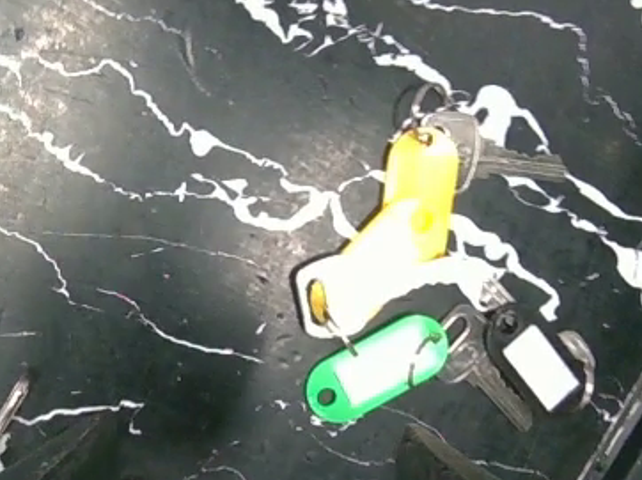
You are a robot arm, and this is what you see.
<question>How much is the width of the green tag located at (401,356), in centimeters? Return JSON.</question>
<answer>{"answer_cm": 2.1}</answer>
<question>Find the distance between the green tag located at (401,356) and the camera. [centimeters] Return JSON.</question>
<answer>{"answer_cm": 22.0}</answer>
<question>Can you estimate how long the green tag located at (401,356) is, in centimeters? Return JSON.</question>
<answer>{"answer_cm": 4.8}</answer>
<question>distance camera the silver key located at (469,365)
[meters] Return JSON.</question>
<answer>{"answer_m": 0.229}</answer>
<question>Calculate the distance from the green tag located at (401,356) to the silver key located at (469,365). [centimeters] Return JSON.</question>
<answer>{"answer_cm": 2.6}</answer>
